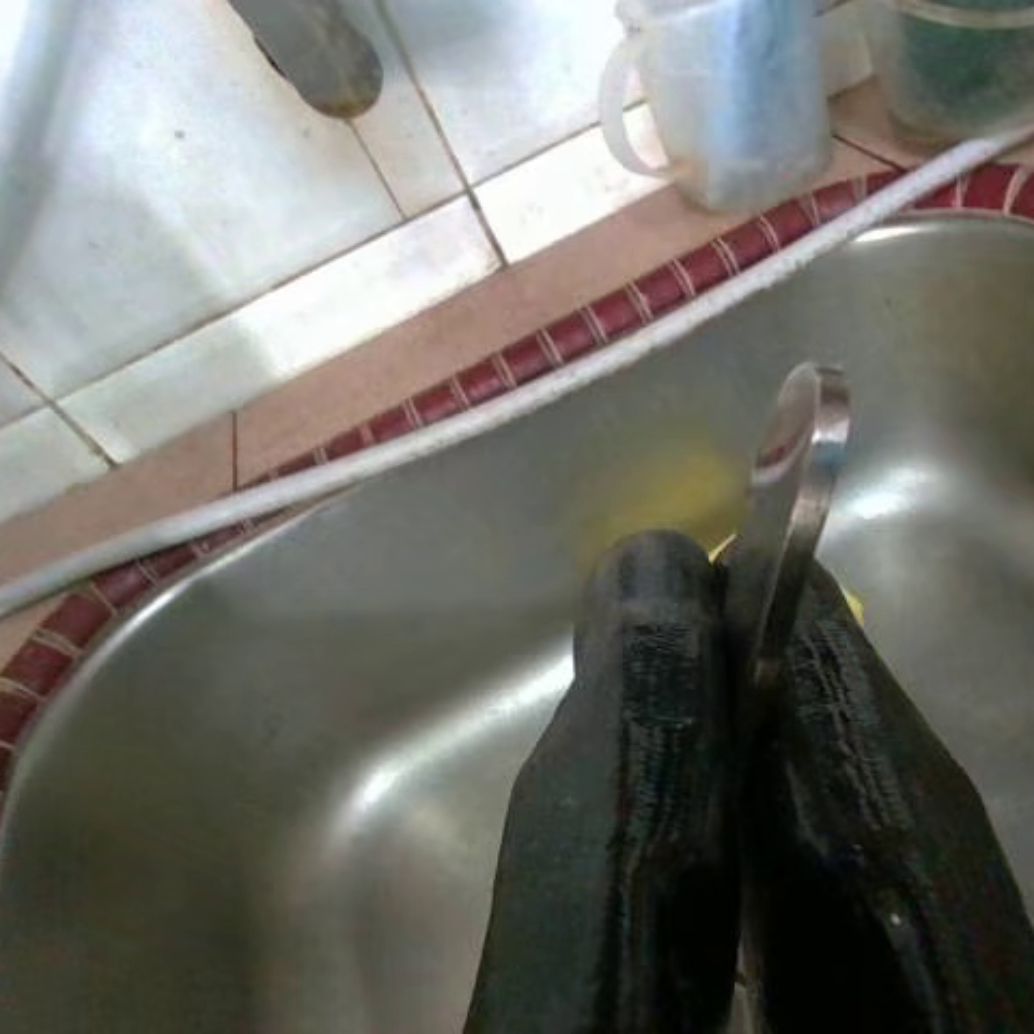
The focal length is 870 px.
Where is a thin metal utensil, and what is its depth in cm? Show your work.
Pixel: (795, 528)
Edges: (735, 673), (827, 367)
Apparent size = sqrt((827 - 735)^2 + (673 - 367)^2) = 320 px
True size ≈ 2.7 cm
Distance from the camera = focal length * true size / apparent size = 870 * 2.7 / 320 = 7.3 cm
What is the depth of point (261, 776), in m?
0.345
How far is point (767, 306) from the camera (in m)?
0.326
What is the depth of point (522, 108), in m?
0.346
